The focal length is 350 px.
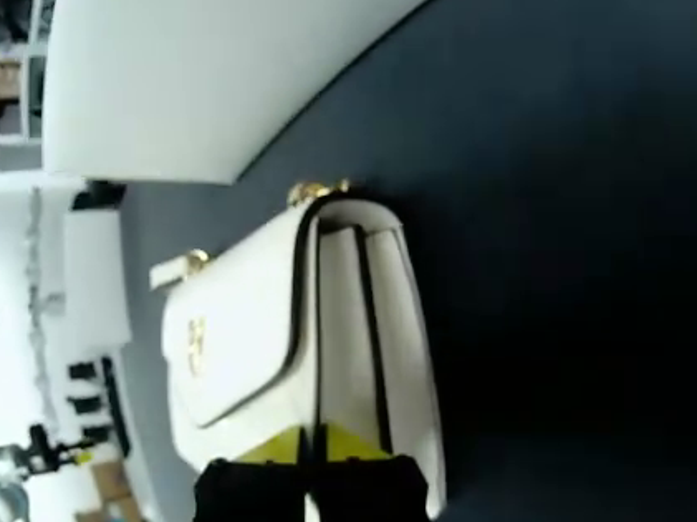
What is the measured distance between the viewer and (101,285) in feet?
2.08

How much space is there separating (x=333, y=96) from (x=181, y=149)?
10.1 cm

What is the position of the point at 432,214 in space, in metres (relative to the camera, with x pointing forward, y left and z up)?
(0.140, -0.034, 0.019)

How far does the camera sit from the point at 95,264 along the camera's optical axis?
0.64 metres

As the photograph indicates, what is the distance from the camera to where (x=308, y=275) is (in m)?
0.12

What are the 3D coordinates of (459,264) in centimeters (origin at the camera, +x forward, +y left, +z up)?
(13.2, -4.3, -0.1)

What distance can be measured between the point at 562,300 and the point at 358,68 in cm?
14.4

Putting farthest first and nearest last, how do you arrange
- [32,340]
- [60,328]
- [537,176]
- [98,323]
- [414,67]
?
[60,328] → [32,340] → [98,323] → [414,67] → [537,176]

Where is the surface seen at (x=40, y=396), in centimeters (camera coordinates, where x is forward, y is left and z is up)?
(145.8, 192.7, -82.2)

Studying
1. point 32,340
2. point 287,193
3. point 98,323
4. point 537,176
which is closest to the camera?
point 537,176

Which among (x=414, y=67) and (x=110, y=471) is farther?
(x=110, y=471)

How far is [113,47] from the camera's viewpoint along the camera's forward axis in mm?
107

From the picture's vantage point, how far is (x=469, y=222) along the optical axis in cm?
12.9

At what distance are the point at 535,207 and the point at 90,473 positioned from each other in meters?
3.05

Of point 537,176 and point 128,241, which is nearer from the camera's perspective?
point 537,176

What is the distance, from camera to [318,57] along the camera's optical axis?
164 millimetres

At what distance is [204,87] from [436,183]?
4.89 inches

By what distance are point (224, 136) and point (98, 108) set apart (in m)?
0.08

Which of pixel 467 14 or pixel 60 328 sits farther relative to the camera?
pixel 60 328

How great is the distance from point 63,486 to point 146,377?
244.0 centimetres

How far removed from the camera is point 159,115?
162 millimetres

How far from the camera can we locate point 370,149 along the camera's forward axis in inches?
6.40

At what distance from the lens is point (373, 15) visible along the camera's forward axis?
0.467 ft
